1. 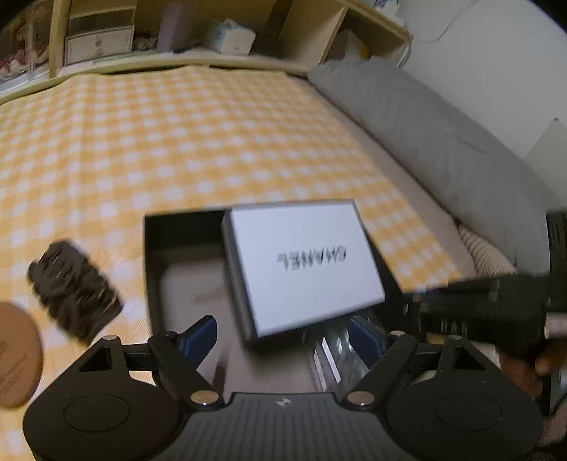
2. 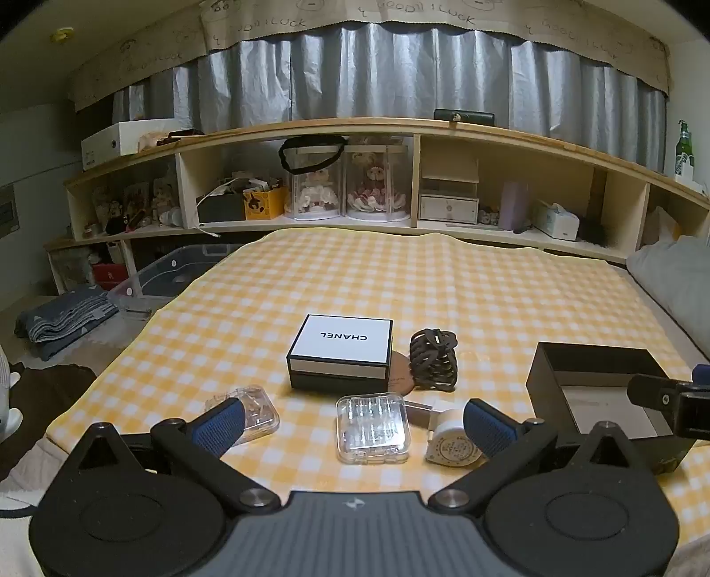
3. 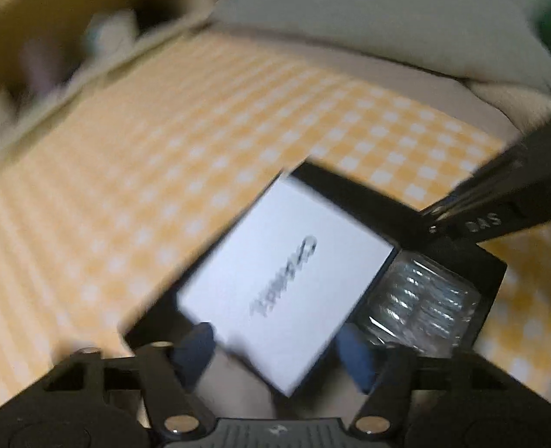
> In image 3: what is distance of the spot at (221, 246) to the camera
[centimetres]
19.0 centimetres
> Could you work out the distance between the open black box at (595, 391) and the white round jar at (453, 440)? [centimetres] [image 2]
25.4 centimetres
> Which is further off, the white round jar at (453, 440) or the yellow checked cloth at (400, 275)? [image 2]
The yellow checked cloth
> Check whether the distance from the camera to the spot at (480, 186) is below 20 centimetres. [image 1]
No
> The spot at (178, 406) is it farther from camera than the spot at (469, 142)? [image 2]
No
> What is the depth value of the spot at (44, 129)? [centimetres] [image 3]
44.7 centimetres
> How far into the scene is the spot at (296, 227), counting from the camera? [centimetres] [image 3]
19.4 centimetres
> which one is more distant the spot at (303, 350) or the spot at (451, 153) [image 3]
The spot at (451, 153)
